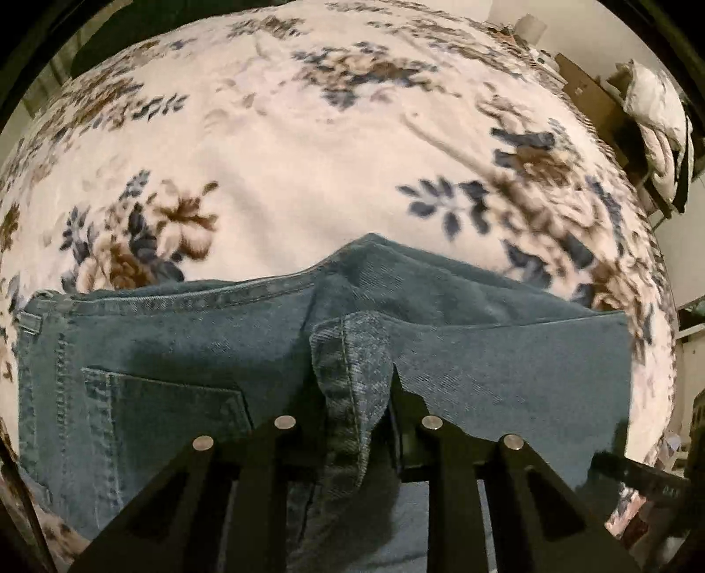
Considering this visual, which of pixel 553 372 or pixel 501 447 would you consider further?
pixel 553 372

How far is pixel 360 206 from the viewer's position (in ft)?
0.576

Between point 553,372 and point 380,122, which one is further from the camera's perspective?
point 380,122

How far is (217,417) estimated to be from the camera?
0.418 ft

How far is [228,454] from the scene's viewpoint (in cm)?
6.4

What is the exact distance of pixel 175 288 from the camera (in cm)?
14.4

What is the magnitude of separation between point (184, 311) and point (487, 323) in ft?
0.628

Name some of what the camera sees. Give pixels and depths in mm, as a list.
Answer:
- floral blanket (309,154): 186 mm

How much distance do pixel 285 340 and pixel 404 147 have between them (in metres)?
0.181

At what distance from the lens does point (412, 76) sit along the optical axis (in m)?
0.257

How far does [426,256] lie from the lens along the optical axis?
17.3 cm

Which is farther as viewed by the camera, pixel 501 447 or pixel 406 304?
pixel 406 304

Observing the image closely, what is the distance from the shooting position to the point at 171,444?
11.6 cm

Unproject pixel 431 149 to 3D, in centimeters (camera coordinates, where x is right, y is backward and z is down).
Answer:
(6.6, -20.6, -13.2)

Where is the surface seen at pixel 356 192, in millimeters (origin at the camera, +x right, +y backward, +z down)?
(1, -179, -74)

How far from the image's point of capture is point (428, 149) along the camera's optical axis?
206 millimetres

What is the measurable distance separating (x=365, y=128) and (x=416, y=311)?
168mm

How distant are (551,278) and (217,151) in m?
0.299
